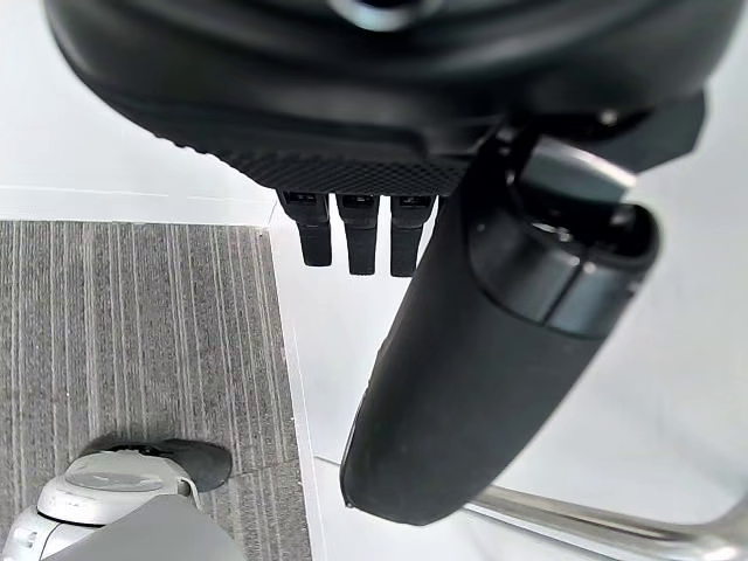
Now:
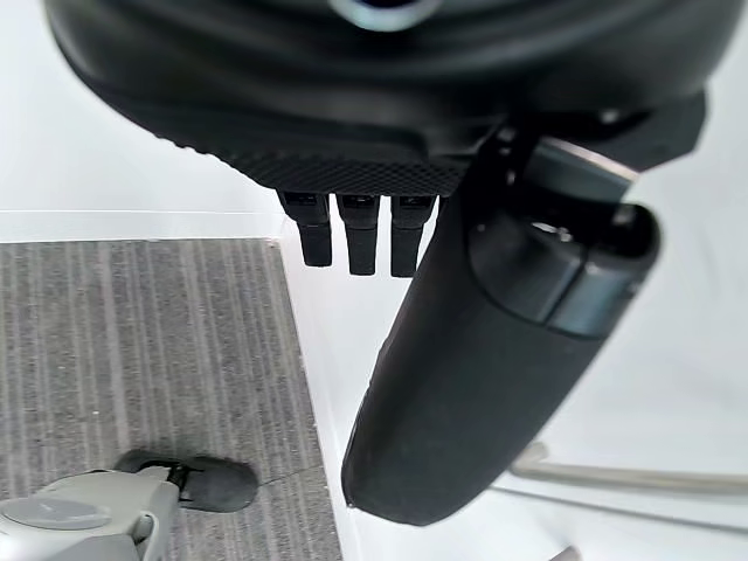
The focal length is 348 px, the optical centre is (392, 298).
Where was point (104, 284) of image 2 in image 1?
[86, 265]
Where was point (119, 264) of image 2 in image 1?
[103, 246]
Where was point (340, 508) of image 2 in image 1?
[314, 505]
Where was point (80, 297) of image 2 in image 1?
[60, 277]
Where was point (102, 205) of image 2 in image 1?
[83, 185]
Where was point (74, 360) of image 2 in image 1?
[50, 340]
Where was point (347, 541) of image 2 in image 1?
[316, 540]
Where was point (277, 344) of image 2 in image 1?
[259, 335]
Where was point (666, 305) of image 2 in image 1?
hidden
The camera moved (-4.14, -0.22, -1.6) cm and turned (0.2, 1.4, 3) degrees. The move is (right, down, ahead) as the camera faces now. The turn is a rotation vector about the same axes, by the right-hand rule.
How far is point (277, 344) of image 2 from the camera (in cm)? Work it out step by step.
In image 1: (259, 335)
Lens distortion: small
Corrected for the turn = (259, 335) rotated by (-0.2, -1.4, -3) degrees = (251, 344)
Disparity in x = 251 - 277 = -26 px
Pixels from centre = 251 - 392 = -141 px
Depth = (focal length · move right - pixels from centre · move ahead) / disparity = (348 · (-4.14) - (-141) · (-1.6)) / (-26) = (-1440.72 - 225.6) / (-26) = -1666.32 / (-26) = 64.1 cm
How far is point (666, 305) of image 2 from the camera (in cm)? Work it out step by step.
In image 1: hidden, so can't triangulate
Depth ≈ 14.3 cm
